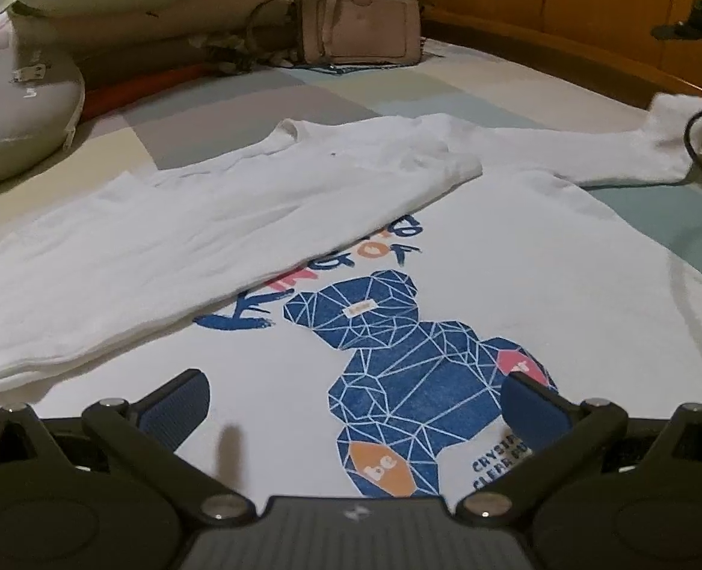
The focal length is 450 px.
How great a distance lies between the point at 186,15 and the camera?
56.8 cm

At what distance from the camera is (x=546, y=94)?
586 mm

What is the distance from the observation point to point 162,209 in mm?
282

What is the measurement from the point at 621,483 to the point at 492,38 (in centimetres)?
93.6

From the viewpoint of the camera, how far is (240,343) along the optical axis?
0.653ft

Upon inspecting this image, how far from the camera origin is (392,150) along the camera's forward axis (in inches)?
13.50

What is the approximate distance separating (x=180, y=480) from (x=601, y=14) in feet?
2.904

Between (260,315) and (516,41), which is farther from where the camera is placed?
(516,41)

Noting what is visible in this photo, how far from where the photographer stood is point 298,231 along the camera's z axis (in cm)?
26.1

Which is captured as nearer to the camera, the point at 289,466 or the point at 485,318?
the point at 289,466

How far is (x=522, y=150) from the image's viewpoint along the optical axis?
0.390m

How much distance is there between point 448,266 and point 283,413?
0.411ft

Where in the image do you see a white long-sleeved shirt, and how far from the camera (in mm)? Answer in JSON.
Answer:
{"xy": [480, 248], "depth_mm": 258}

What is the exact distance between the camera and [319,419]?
6.69 inches

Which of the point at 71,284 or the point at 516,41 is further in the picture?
the point at 516,41

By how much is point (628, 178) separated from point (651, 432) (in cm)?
35.6

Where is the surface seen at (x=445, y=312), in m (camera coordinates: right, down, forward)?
(0.046, 0.014, 0.216)

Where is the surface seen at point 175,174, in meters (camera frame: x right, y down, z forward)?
(-0.139, -0.086, 0.329)
